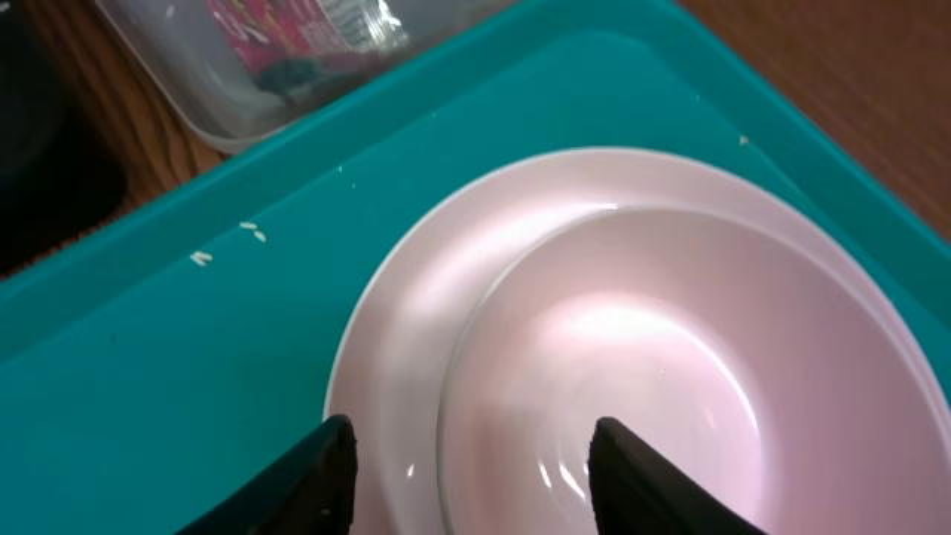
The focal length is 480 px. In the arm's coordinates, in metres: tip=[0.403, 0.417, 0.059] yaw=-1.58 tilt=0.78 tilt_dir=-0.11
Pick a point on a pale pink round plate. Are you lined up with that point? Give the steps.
Pale pink round plate: pixel (396, 357)
Going straight down, the gripper lands at: (453, 442)
Offset right in the image ≈ -0.017 m
Offset up in the image ≈ 0.024 m
Image right, in the arm's axes = (cos(yaw), sin(yaw)) = (cos(-1.58), sin(-1.58)) = (-0.009, -1.000)
Image up, in the arm's axes = (-sin(yaw), cos(yaw)) = (1.000, -0.009)
Move = offset right * image right + offset up * image up = -0.017 * (-0.009, -1.000) + 0.024 * (1.000, -0.009) = (0.024, 0.017) m
New position = tip + move = (0.403, 0.417) + (0.024, 0.017) = (0.427, 0.434) m
Length of the move = sqrt(0.024^2 + 0.017^2) = 0.029 m
Lined up (within 0.02 m)? 0.029 >= 0.02, so no
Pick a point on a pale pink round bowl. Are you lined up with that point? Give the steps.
Pale pink round bowl: pixel (670, 370)
Going straight down, the gripper lands at: (453, 442)
Offset right in the image ≈ 0.074 m
Offset up in the image ≈ 0.024 m
Image right, in the arm's axes = (cos(yaw), sin(yaw)) = (cos(-1.58), sin(-1.58)) = (-0.009, -1.000)
Image up, in the arm's axes = (-sin(yaw), cos(yaw)) = (1.000, -0.009)
Move = offset right * image right + offset up * image up = 0.074 * (-0.009, -1.000) + 0.024 * (1.000, -0.009) = (0.023, -0.074) m
New position = tip + move = (0.403, 0.417) + (0.023, -0.074) = (0.426, 0.343) m
Length of the move = sqrt(0.023^2 + (-0.074)^2) = 0.077 m
Lined up (within 0.02 m)? 0.077 >= 0.02, so no
